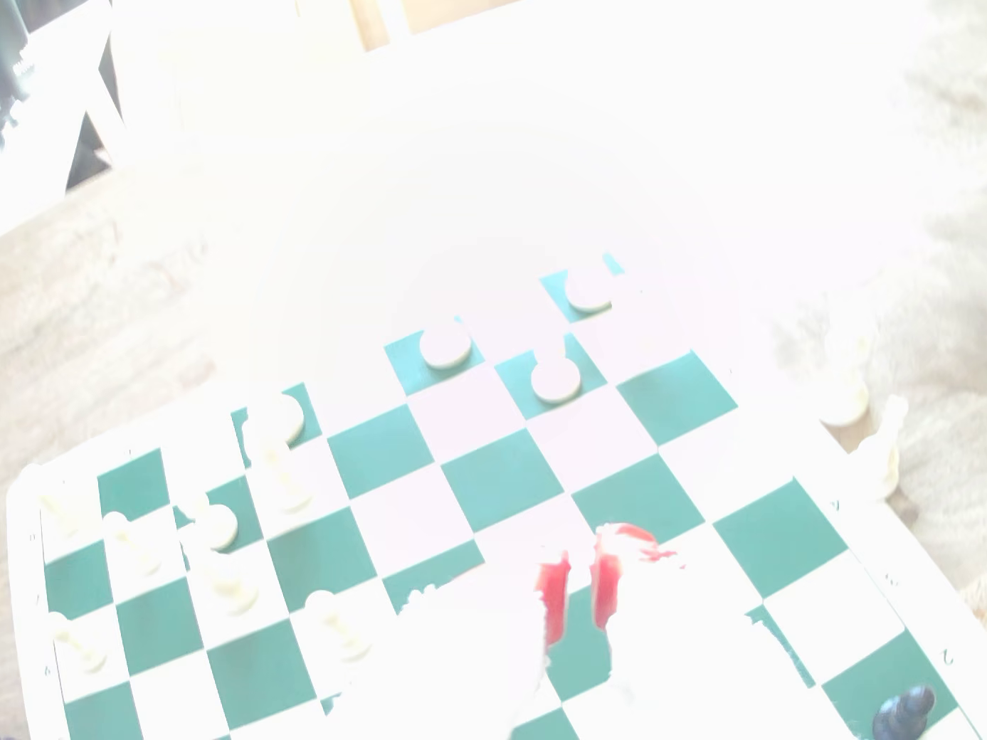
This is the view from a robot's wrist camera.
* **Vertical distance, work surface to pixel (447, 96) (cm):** 0.0
